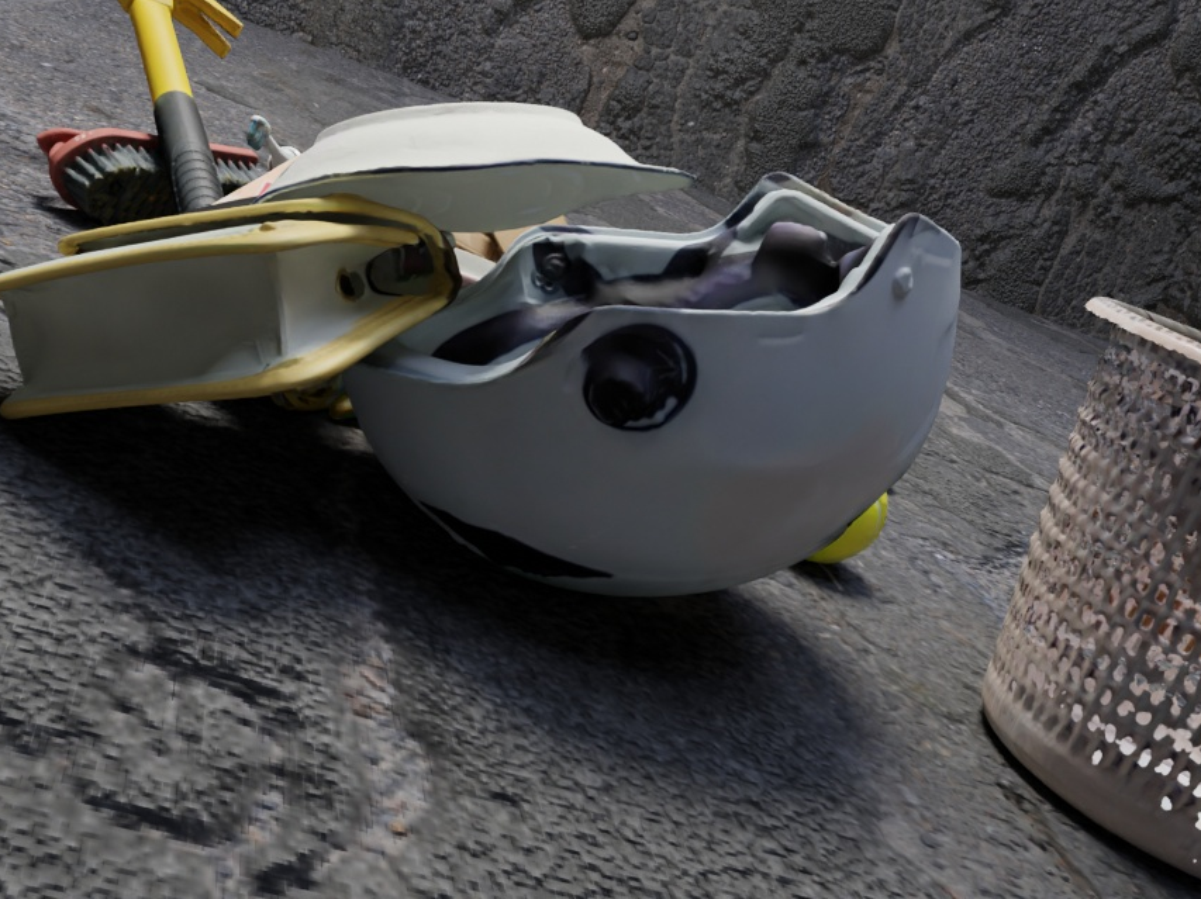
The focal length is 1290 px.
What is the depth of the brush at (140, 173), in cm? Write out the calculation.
Edge pixels: (49, 172), (261, 172)
True span parallel to the image plane ≈ 13.8 cm
Span in pixels = 261 - 49 = 212 px
Distance from the camera = focal length × true span / span in pixels = 1290 × 13.8 / 212 = 84.0 cm
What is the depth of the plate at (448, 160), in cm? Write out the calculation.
Edge pixels: (261, 199), (689, 174)
True span parallel to the image plane ≈ 17.8 cm
Span in pixels = √((689 - 261)² + (199 - 174)²) = 429 px
Distance from the camera = focal length × true span / span in pixels = 1290 × 17.8 / 429 = 53.5 cm
